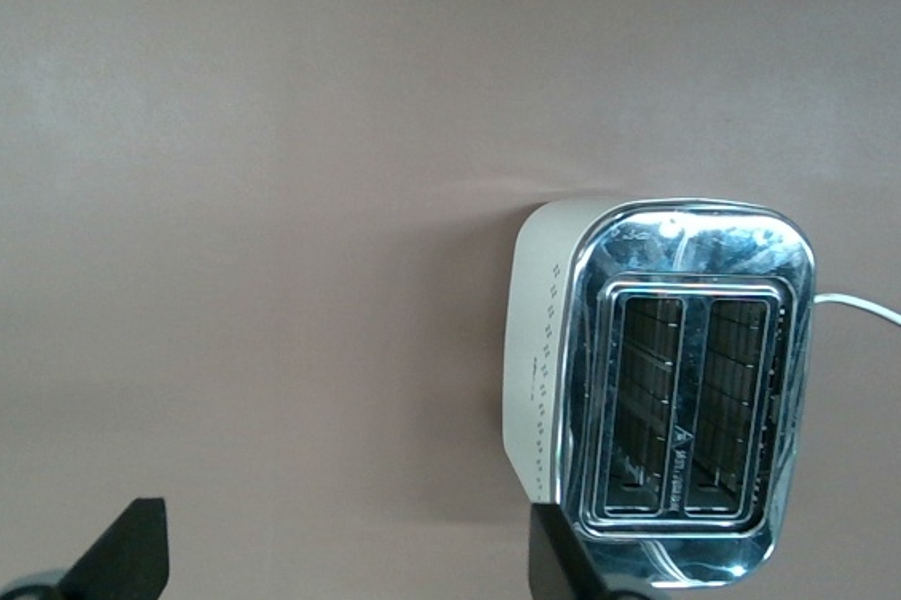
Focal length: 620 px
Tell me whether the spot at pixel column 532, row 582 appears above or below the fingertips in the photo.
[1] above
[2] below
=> 2
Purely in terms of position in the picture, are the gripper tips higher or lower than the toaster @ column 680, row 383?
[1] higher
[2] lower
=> 2
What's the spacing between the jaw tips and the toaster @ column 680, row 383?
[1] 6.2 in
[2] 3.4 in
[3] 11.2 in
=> 3
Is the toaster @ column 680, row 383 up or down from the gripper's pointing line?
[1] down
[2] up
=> 1
